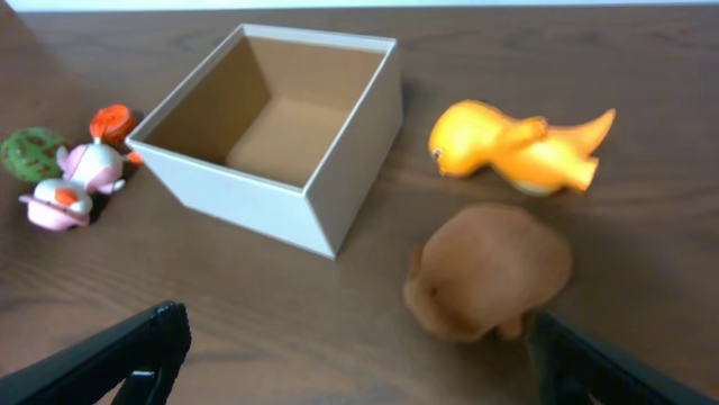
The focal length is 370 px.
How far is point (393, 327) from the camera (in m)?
0.29
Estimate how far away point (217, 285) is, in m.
0.34
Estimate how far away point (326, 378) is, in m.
0.28
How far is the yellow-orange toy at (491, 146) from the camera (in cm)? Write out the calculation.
True size ~ 13.1 cm
Edge pixels: (429, 143), (589, 153)
Size in pixels = sqrt((589 - 429)**2 + (153 - 143)**2) = 160 px
Distance = focal length * true size / size in pixels = 370 * 13.1 / 160 = 30.3 cm
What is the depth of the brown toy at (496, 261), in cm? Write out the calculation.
True size ~ 10.3 cm
Edge pixels: (432, 333), (534, 219)
Size in pixels = sqrt((534 - 432)**2 + (333 - 219)**2) = 153 px
Distance = focal length * true size / size in pixels = 370 * 10.3 / 153 = 24.9 cm
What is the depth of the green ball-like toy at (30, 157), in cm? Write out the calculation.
True size ~ 6.4 cm
Edge pixels: (27, 182), (35, 127)
Size in pixels = sqrt((35 - 27)**2 + (182 - 127)**2) = 56 px
Distance = focal length * true size / size in pixels = 370 * 6.4 / 56 = 42.3 cm
